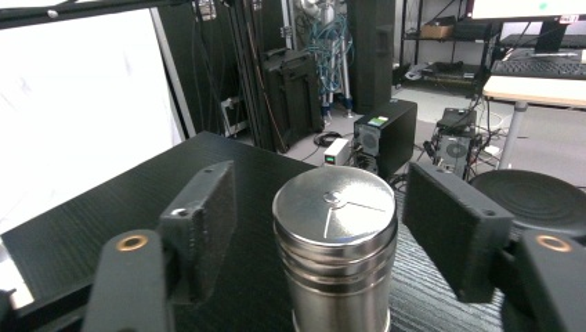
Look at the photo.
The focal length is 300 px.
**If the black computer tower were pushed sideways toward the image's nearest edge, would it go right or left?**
right

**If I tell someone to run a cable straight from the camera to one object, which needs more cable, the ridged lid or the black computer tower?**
the black computer tower

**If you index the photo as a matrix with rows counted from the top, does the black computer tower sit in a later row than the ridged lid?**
no

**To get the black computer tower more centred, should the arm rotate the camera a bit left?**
no

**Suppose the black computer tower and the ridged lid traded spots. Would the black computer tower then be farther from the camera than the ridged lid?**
no

